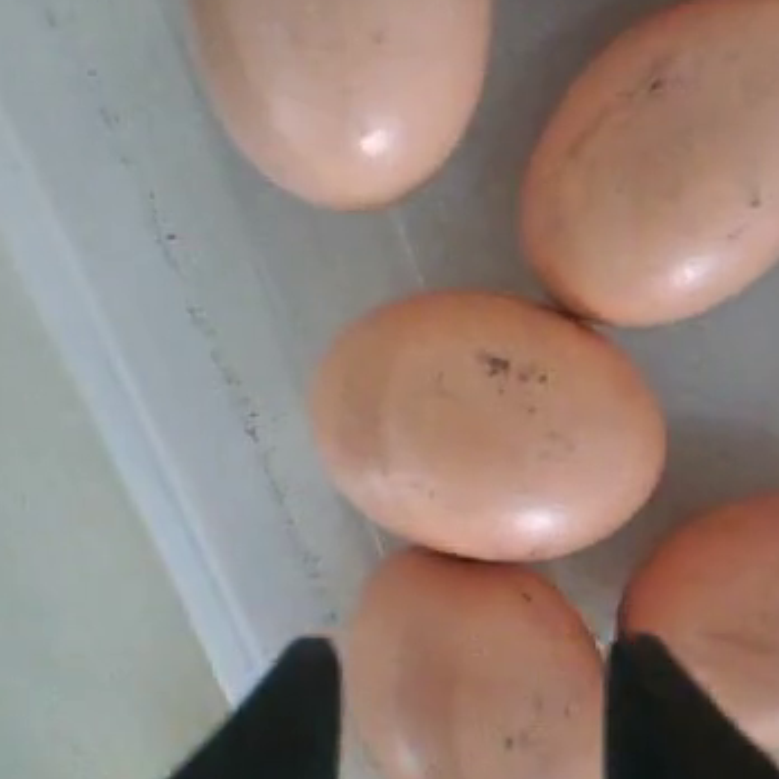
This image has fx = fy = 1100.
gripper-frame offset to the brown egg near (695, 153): right 3 cm, up 5 cm, forward 5 cm
